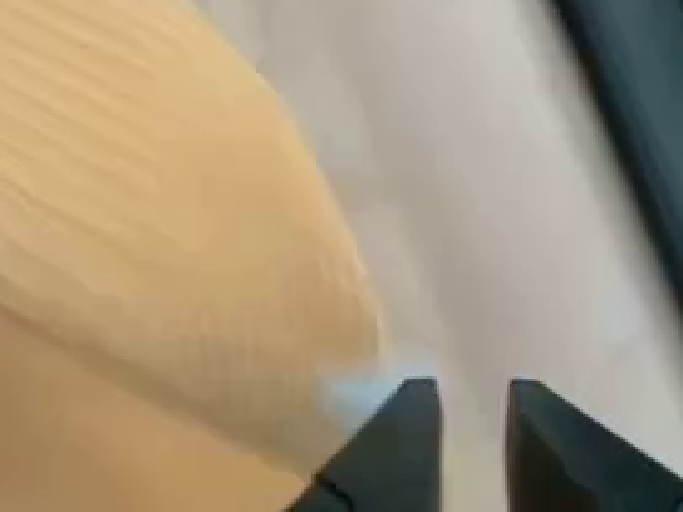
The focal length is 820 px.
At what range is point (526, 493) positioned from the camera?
89 millimetres

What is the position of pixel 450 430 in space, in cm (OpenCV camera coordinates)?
(4.4, 7.0, 32.5)

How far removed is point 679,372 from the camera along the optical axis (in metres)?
0.42

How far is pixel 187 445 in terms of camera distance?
264mm

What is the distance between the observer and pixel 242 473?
0.27 metres

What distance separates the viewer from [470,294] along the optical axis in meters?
0.35

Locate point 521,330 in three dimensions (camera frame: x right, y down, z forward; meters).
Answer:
(0.081, 0.033, 0.362)

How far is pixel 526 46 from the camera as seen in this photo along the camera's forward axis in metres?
0.42

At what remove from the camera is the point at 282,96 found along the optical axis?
321mm

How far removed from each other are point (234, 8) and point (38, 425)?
0.17 m

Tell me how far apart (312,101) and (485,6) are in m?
0.13

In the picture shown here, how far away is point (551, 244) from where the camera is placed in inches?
15.29

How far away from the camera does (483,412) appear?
0.34 meters

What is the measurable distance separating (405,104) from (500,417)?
0.14 metres

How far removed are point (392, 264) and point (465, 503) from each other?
0.10 meters

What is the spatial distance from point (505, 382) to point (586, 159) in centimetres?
14.0

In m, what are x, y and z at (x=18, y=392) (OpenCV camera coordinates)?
(-0.092, 0.039, 0.240)

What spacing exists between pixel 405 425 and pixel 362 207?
9.68 inches
